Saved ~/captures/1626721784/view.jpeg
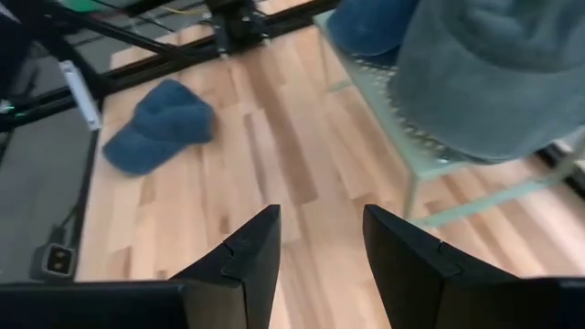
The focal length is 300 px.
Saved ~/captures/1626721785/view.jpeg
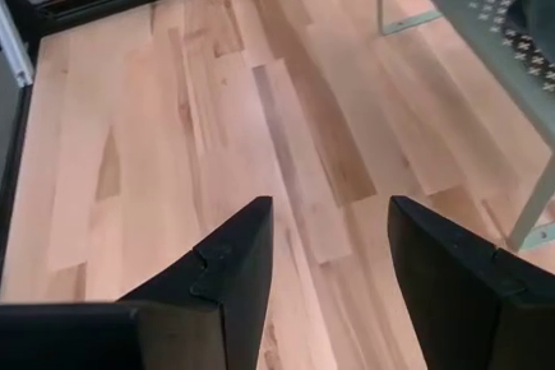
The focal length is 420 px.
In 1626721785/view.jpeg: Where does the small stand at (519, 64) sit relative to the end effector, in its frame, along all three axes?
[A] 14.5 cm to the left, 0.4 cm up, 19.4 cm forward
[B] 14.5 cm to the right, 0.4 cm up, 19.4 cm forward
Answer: B
